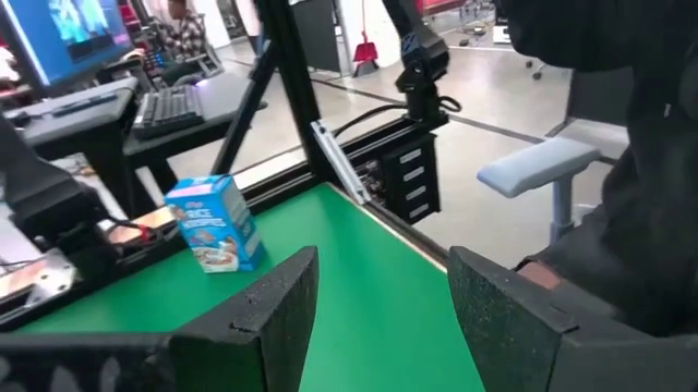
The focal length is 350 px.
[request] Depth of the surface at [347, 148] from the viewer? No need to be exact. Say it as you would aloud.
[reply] Sixty-four centimetres
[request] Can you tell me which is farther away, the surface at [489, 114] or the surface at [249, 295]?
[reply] The surface at [489, 114]
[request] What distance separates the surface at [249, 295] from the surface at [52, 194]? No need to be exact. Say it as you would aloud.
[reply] Fifty centimetres
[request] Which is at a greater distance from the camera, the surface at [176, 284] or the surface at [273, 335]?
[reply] The surface at [176, 284]
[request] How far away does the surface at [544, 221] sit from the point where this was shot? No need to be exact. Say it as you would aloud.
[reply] One hundred sixty-seven centimetres
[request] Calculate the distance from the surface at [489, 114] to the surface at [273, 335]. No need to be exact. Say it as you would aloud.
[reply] Three hundred two centimetres
